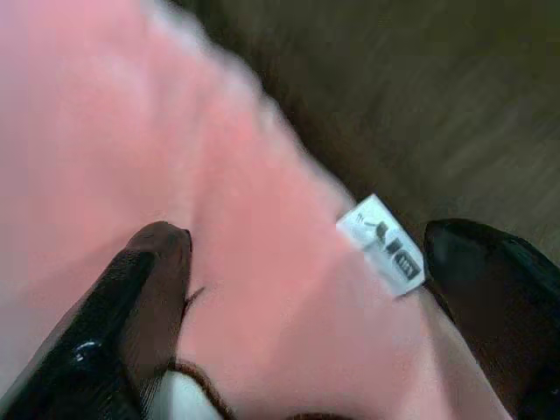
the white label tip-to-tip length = 3 cm
